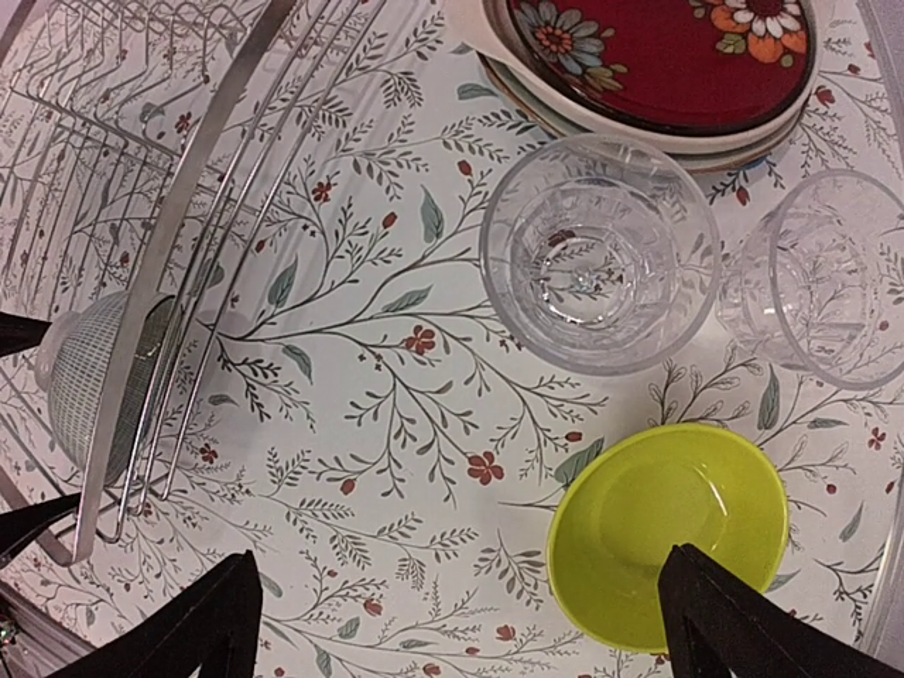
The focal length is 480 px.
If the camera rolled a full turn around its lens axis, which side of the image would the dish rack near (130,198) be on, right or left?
left

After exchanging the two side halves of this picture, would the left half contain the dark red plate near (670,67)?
yes

